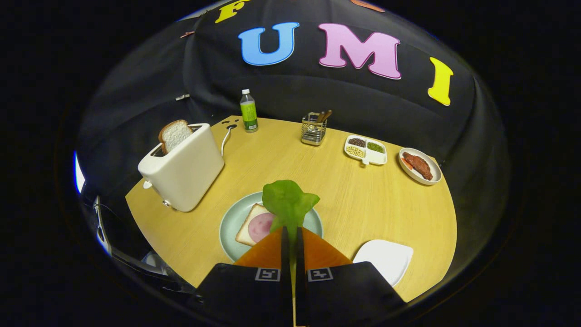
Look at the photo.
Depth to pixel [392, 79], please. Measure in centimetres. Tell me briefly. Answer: The range from the camera to pixel [392, 79] is 40.8 cm.
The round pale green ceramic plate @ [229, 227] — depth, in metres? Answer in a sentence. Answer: Along the camera's viewing axis, the round pale green ceramic plate @ [229, 227] is 0.260 m out.
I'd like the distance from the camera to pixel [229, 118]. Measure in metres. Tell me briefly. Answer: The distance between the lens and pixel [229, 118] is 0.789 m.
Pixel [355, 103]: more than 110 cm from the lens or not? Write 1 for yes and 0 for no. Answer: 0
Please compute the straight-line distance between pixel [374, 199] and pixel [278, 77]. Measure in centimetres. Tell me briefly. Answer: The distance of pixel [374, 199] from pixel [278, 77] is about 69.7 cm.
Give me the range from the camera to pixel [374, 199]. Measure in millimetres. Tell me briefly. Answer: The distance between the lens and pixel [374, 199] is 344 mm.
